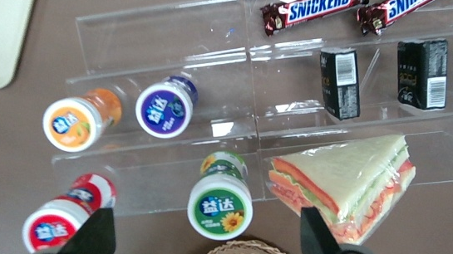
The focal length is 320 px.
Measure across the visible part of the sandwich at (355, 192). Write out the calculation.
Actual size ≈ 12.6 cm
Edges: (287, 205), (410, 182)
Size in pixels = √((410 - 287)² + (205 - 182)²) = 125 px
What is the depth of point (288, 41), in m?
0.467
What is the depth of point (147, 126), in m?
0.327
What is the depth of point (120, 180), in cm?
36.4
